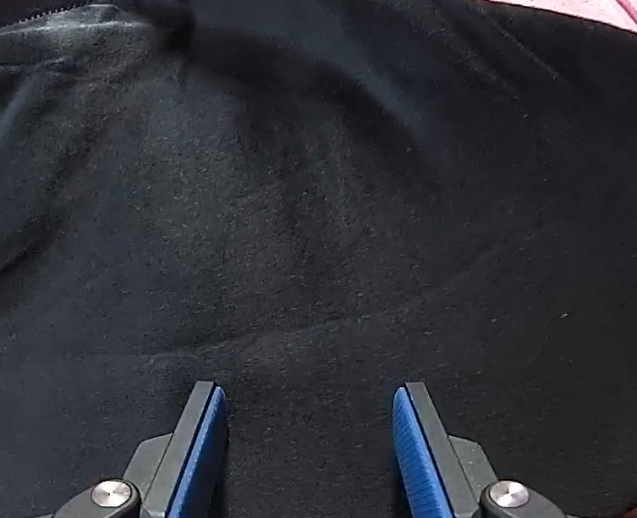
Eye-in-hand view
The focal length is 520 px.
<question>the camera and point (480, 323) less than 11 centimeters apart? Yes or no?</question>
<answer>no</answer>
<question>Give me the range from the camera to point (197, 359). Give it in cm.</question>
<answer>~13.5 centimeters</answer>
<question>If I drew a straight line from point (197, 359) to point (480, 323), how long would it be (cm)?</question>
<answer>~8.0 centimeters</answer>
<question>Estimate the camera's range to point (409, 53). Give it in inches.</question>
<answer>~6.8 inches</answer>
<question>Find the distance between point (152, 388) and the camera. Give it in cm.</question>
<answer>~13.1 centimeters</answer>
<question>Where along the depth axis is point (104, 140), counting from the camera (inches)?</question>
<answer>~6.1 inches</answer>
